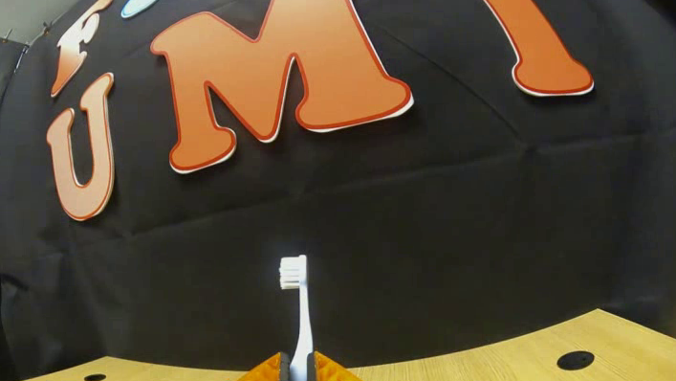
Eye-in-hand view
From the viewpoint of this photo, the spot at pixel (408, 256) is 393 mm away.
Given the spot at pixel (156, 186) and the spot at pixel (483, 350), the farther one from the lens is the spot at pixel (156, 186).
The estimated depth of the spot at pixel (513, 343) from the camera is 367 mm.
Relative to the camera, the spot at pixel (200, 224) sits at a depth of 433 mm.
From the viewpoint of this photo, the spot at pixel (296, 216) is 411 mm away.
